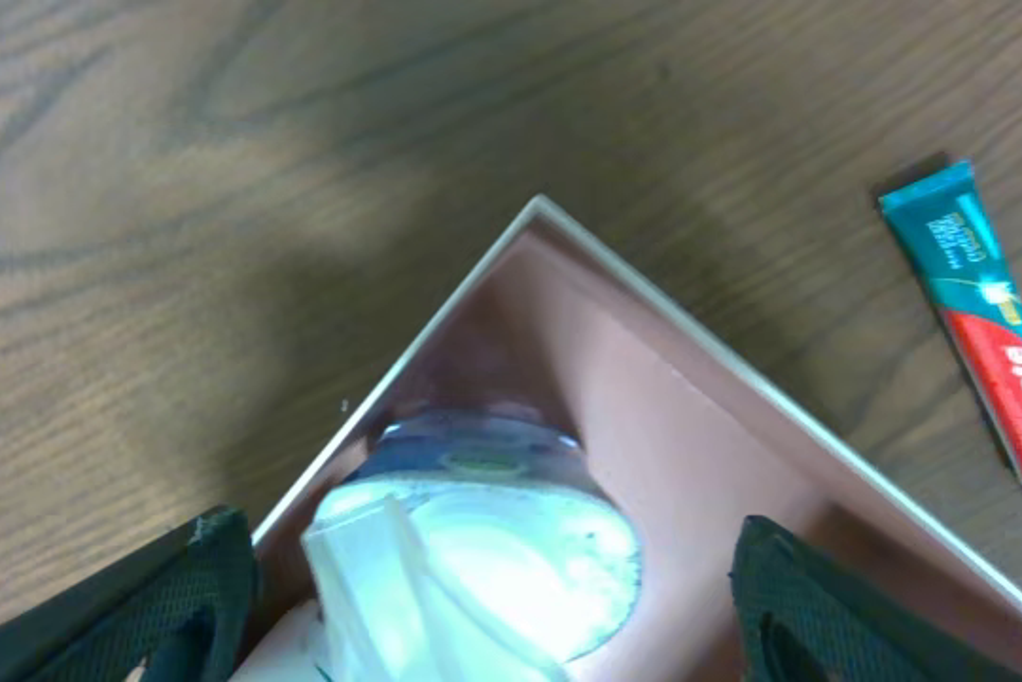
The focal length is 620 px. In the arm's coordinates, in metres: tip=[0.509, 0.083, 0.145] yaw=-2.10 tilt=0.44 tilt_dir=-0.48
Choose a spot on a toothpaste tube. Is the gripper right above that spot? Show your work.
Toothpaste tube: pixel (933, 209)
Going straight down, the gripper lands at: (489, 490)
Error right in the image ≈ 0.167 m
Error up in the image ≈ 0.086 m
Image right, in the arm's axes = (cos(yaw), sin(yaw)) = (cos(-2.10), sin(-2.10)) = (-0.505, -0.863)
Image up, in the arm's axes = (-sin(yaw), cos(yaw)) = (0.863, -0.505)
Move = error right × image right + error up × image up = 0.167 × (-0.505, -0.863) + 0.086 × (0.863, -0.505) = (-0.010, -0.188) m
Target = tip + move = (0.509, 0.083) + (-0.010, -0.188) = (0.499, -0.105) m
Length of the move = √((-0.010)² + (-0.188)²) = 0.188 m
Lined up (within 0.02 m)? 0.188 ≥ 0.02, so no
